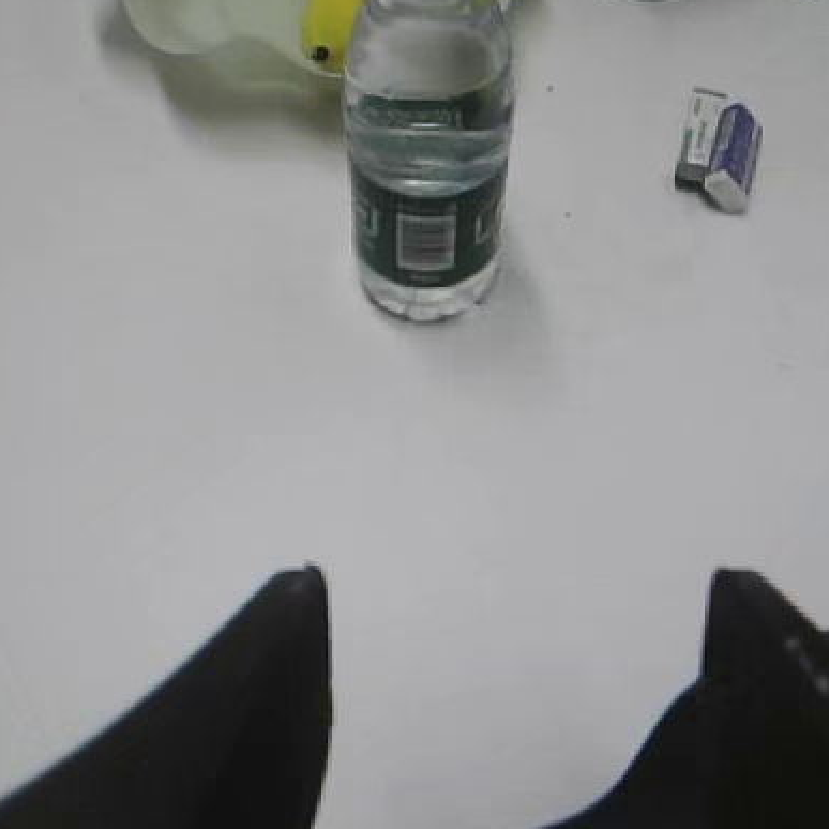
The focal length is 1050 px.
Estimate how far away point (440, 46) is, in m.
0.318
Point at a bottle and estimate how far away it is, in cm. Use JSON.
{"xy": [427, 112], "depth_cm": 33.1}
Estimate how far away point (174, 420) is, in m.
0.393
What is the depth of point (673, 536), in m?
0.378
